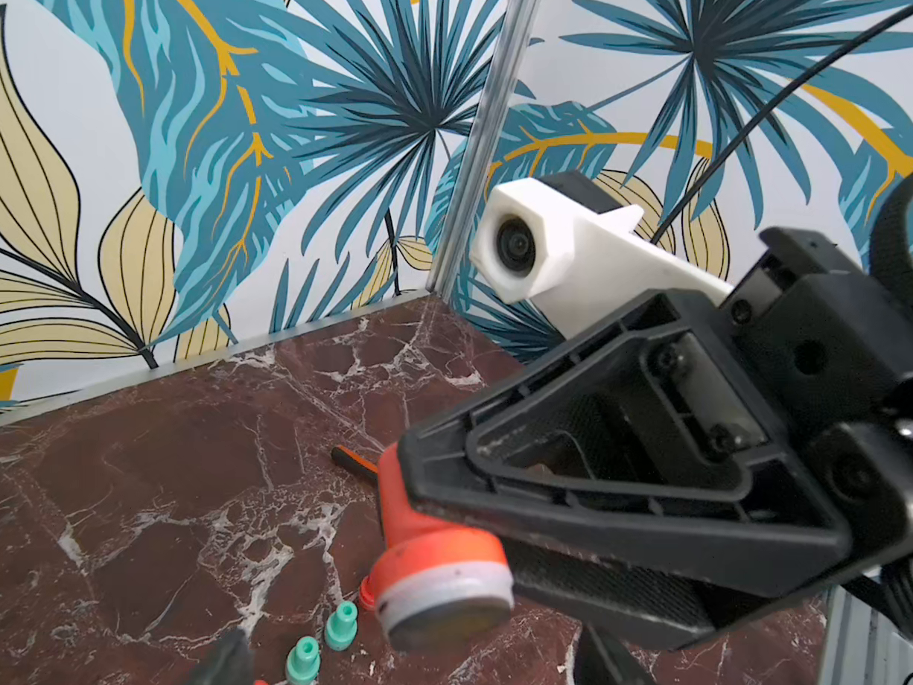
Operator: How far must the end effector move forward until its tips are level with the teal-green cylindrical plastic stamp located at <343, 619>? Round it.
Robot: approx. 8 inches
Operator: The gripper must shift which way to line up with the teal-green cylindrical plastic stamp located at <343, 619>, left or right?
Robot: left
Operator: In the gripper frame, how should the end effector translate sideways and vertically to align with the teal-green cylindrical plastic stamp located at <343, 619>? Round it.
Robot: left 2 inches, down 11 inches
